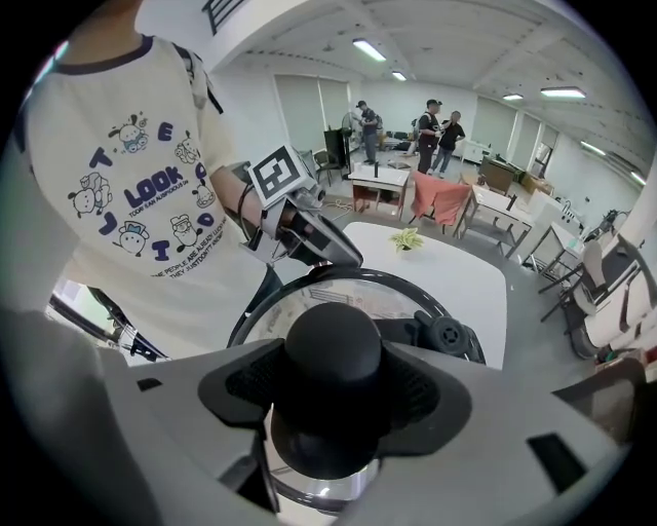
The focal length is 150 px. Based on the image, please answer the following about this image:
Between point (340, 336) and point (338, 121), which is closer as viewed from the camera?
point (340, 336)

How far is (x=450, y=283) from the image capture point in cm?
38.4

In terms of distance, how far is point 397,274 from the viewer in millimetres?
430

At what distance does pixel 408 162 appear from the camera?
3003mm

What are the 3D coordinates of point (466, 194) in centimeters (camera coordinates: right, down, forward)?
(143.4, -76.4, 128.8)

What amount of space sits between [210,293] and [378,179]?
5.757 ft

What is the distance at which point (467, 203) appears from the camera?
56.26 inches

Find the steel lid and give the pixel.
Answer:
(266, 318)

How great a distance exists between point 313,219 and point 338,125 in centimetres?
520.7

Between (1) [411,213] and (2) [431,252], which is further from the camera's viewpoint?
(1) [411,213]

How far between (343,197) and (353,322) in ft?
8.905

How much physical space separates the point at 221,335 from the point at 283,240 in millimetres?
267

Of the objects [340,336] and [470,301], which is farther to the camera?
[470,301]

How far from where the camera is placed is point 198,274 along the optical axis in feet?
0.754

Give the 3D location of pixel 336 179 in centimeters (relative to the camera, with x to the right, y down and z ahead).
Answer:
(6.5, -201.8, 337.2)

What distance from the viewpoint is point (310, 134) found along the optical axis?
3223mm

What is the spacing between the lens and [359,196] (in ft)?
6.207

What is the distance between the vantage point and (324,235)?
184mm
